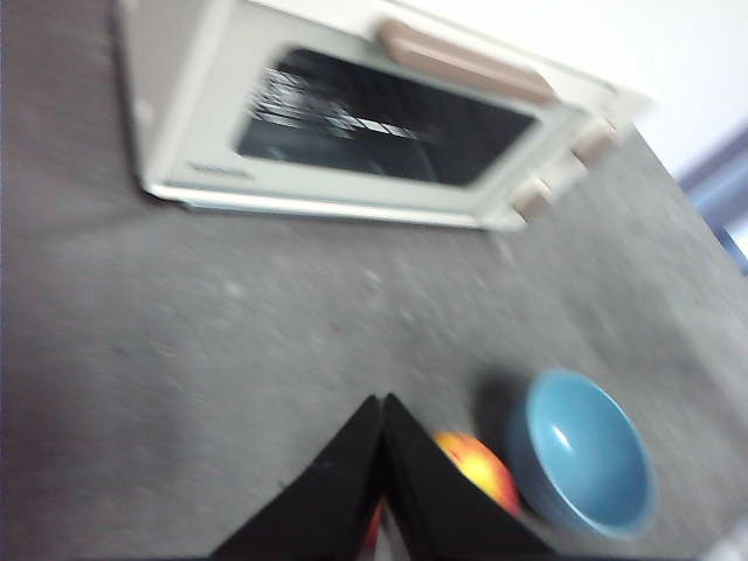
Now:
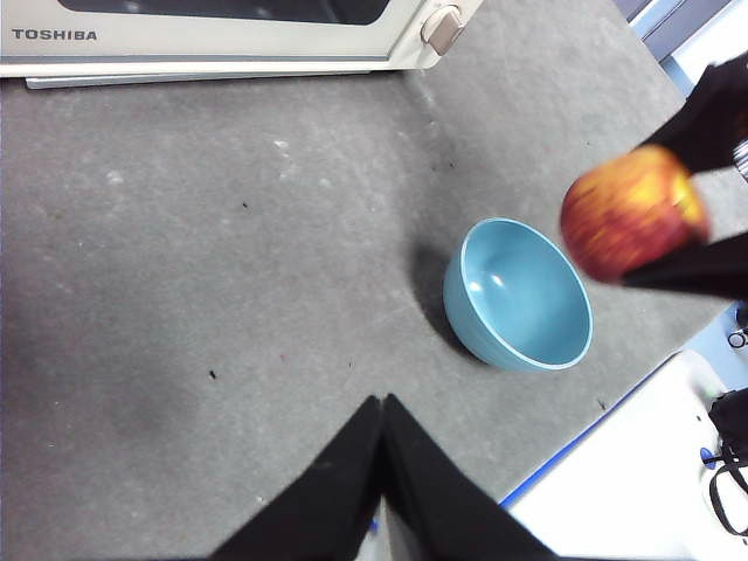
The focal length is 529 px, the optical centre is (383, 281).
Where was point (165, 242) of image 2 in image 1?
[265, 351]
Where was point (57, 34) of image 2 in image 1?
[219, 170]
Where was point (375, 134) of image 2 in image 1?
[454, 278]
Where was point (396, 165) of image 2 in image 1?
[471, 308]
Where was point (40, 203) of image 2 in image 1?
[172, 304]
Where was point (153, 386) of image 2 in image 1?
[234, 486]
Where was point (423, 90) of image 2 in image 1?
[501, 245]
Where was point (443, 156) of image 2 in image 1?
[514, 305]
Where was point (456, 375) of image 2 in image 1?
hidden
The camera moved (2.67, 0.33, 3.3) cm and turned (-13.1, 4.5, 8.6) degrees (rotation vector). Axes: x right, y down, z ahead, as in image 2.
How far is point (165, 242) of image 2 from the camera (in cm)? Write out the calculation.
Same point in image 1: (265, 351)
Lens distortion: small
Without the rotation = (265, 351) rotated by (13.1, -4.5, -8.6) degrees = (225, 250)
Shift in x = 225 − 165 = 60 px
Pixels from centre = 225 − 383 = -158 px
Depth = (focal length × move right − pixels from centre × move ahead) / shift = (529 × 2.67 − (-158) × 3.3) / 60 = (1412.43 − (-521.4)) / 60 = 1933.83 / 60 = 32.2 cm
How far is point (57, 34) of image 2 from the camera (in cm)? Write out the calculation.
Same point in image 1: (219, 170)
Lens distortion: small
Without the rotation = (219, 170) rotated by (13.1, -4.5, -8.6) degrees = (132, 63)
Shift in x = 132 − 57 = 75 px
Pixels from centre = 132 − 383 = -251 px
Depth = (focal length × move right − pixels from centre × move ahead) / shift = (529 × 2.67 − (-251) × 3.3) / 75 = (1412.43 − (-828.3)) / 75 = 2240.73 / 75 = 29.9 cm
